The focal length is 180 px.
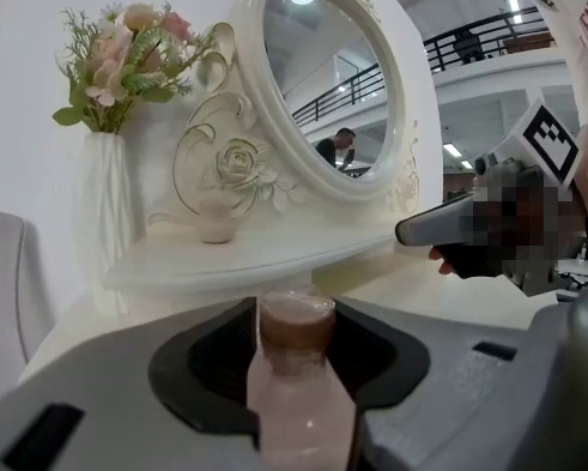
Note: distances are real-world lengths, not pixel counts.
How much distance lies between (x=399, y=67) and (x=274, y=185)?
23.64 inches

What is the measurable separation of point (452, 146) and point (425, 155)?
4.285 m

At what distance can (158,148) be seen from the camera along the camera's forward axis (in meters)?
0.177

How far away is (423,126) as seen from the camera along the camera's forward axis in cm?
52.8

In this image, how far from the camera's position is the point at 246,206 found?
0.824ft

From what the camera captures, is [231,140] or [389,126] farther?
[389,126]

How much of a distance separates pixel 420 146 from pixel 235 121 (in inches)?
24.66

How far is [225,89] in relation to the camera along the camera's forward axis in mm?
196

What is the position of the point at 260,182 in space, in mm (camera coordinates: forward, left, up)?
(256, 50, 77)

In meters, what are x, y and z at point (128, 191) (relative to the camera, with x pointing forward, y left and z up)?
(0.158, 0.189, 0.045)

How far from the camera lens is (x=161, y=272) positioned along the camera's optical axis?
0.119 meters

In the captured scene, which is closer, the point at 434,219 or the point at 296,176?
the point at 434,219

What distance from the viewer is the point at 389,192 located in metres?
0.442

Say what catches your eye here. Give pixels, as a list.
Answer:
- small bottle (299, 391)

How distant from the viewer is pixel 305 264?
0.168 m

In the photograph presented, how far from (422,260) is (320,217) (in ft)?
1.040

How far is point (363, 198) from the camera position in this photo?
14.72 inches
